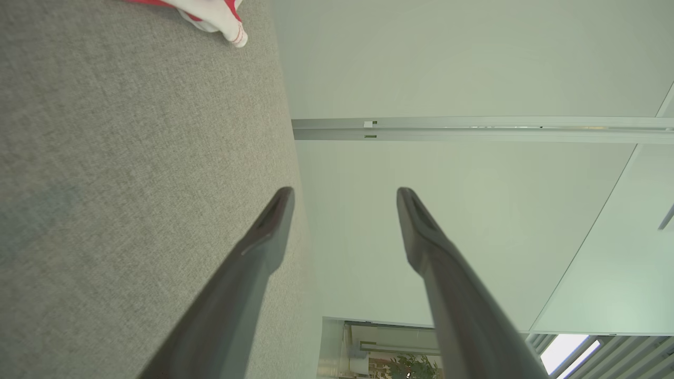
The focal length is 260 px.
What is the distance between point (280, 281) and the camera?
34.1cm

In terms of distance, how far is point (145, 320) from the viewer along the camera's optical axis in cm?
14.5

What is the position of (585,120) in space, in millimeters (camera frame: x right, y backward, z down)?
(632, -635, -154)

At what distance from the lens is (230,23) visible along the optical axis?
7.36 inches

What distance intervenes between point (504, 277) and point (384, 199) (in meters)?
0.546

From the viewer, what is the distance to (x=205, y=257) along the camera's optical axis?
194mm

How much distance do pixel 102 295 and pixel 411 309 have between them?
1284 mm

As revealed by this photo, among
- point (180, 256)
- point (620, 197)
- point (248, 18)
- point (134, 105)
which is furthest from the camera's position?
point (620, 197)

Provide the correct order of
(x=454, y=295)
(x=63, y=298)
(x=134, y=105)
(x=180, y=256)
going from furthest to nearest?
(x=180, y=256) → (x=134, y=105) → (x=63, y=298) → (x=454, y=295)

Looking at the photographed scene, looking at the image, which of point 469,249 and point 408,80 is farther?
point 469,249

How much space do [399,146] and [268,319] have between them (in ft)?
1.948

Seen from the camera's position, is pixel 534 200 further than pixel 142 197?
Yes

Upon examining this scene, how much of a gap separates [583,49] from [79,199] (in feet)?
2.812

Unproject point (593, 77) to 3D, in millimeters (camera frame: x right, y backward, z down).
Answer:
(602, -580, -245)

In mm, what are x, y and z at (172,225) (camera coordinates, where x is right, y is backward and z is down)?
(-105, -162, 28)

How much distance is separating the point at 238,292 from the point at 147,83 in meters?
0.139

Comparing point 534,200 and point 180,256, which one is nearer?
point 180,256

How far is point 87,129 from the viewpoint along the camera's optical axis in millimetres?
113

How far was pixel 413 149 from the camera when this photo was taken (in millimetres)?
762

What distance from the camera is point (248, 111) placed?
0.829ft

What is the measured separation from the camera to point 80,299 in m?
0.113

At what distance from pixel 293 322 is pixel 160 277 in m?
0.303

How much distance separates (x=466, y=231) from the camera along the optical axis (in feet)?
2.870
